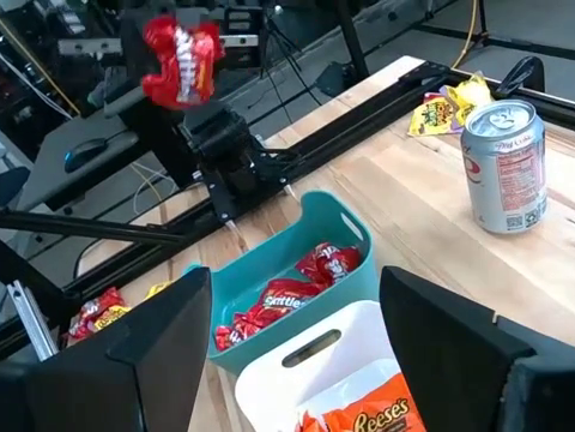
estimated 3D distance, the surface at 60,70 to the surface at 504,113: 38 cm
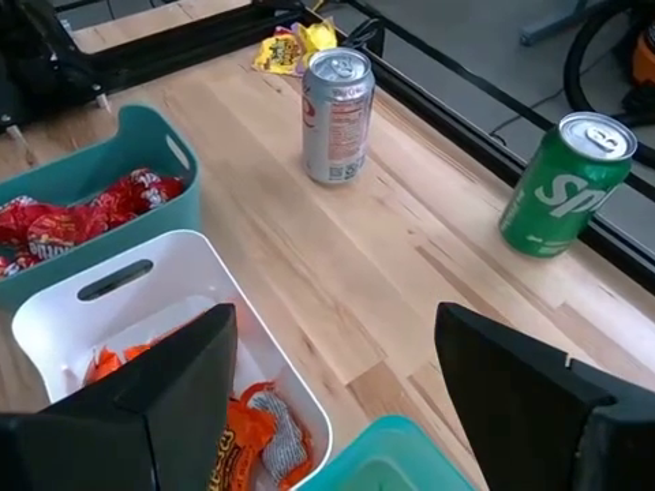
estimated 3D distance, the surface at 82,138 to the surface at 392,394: 44 cm
